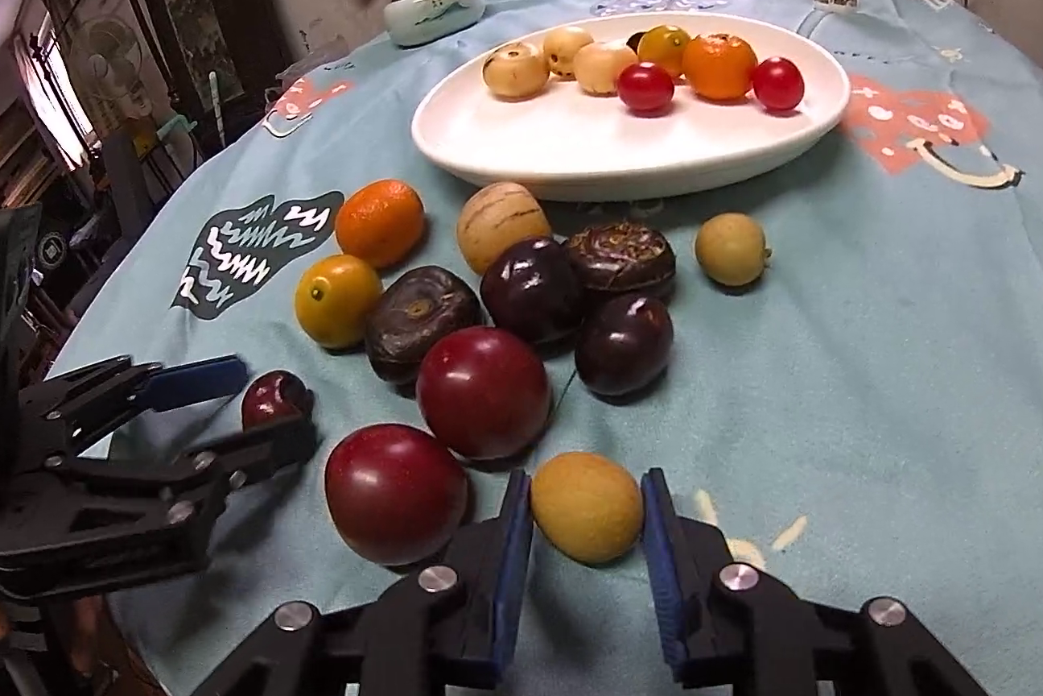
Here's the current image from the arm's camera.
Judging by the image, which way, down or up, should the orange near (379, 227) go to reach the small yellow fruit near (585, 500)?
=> down
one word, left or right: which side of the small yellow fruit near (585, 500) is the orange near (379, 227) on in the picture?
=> left
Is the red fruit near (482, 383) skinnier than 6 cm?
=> Yes
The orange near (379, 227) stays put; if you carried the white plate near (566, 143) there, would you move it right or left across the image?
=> left
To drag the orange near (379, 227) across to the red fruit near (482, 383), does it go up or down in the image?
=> down
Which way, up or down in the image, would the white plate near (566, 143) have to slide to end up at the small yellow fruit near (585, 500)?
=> down
